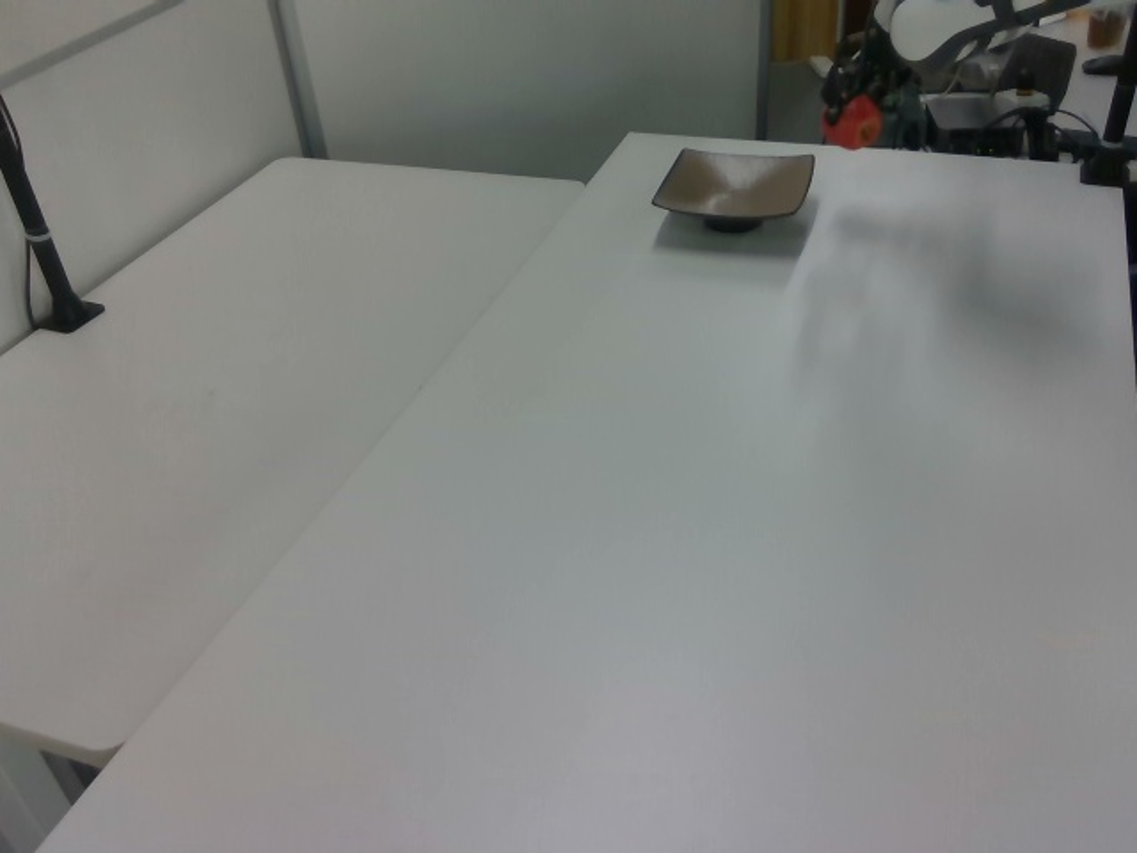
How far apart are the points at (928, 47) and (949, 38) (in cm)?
2.6
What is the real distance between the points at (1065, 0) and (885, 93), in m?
0.429
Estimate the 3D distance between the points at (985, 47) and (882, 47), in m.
0.174
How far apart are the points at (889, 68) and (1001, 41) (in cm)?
17.9
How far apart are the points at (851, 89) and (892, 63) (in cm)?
7.4
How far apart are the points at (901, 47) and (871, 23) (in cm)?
17.9
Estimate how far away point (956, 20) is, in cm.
115.0
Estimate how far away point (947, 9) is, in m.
1.153
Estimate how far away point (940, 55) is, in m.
1.188
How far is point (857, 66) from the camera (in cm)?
141.0
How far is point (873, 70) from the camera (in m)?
1.415
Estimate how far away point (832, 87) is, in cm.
142.5
